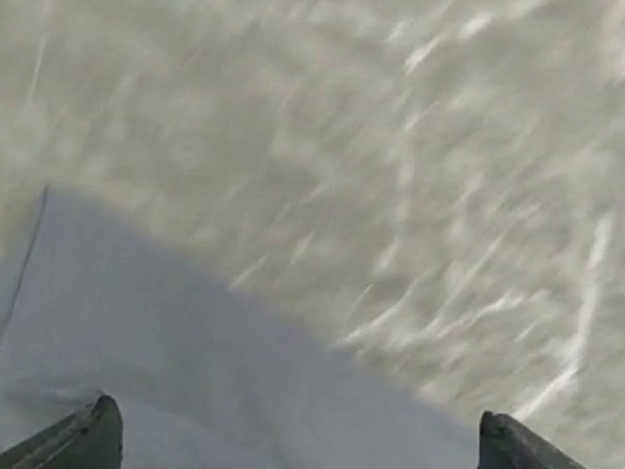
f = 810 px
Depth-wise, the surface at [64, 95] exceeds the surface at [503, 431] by two hundred five millimetres.
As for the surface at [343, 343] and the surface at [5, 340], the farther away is the surface at [343, 343].
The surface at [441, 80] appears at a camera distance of four hundred fourteen millimetres.
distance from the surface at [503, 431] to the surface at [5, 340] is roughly two hundred thirty-two millimetres
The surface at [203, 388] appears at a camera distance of three hundred thirty-five millimetres.
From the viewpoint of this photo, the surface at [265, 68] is three hundred seventy-four millimetres away.
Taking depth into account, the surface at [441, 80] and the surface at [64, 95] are one hundred eighty-five millimetres apart.
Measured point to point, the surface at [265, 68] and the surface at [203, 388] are one hundred forty-six millimetres apart.
